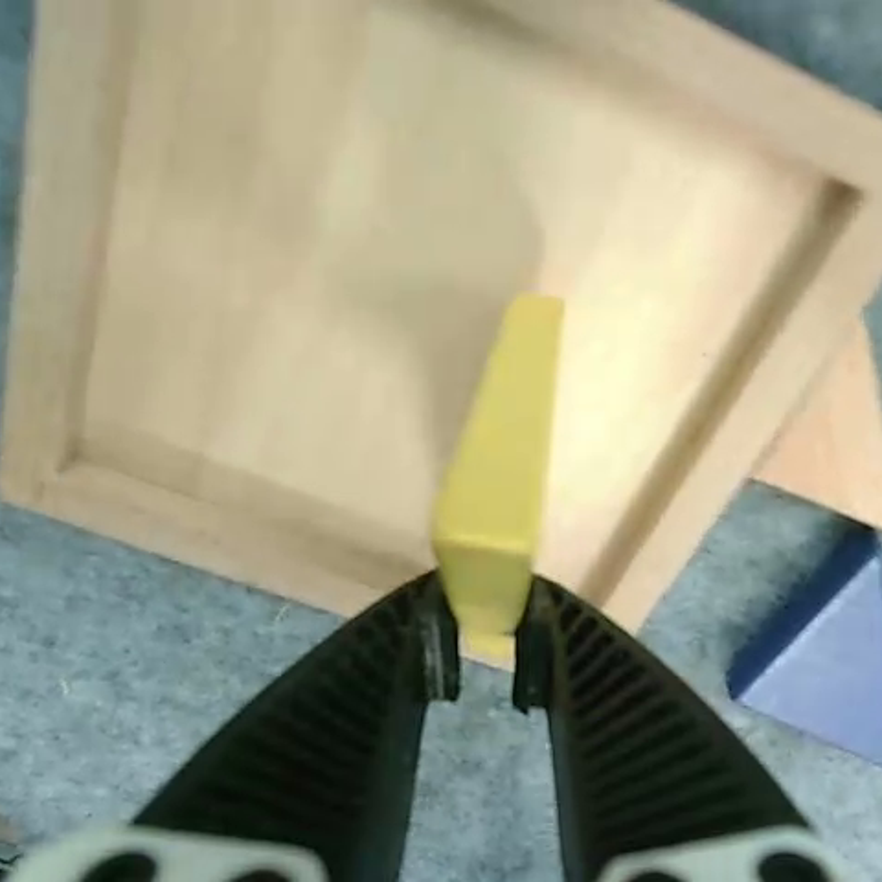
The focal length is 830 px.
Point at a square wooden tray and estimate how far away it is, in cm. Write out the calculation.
Position in the image: (260, 239)
Endpoints: (15, 279), (863, 328)
Size in pixels = sqrt((863 - 15)^2 + (328 - 279)^2) = 849 px
Physical size ≈ 13.3 cm
Distance from the camera = focal length * physical size / size in pixels = 830 * 13.3 / 849 = 13.0 cm
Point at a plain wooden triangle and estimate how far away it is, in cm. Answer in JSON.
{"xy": [848, 449], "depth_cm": 14.2}
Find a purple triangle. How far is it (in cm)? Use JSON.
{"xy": [829, 653], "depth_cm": 16.8}
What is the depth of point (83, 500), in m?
0.153
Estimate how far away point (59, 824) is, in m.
0.219
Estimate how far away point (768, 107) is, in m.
0.116
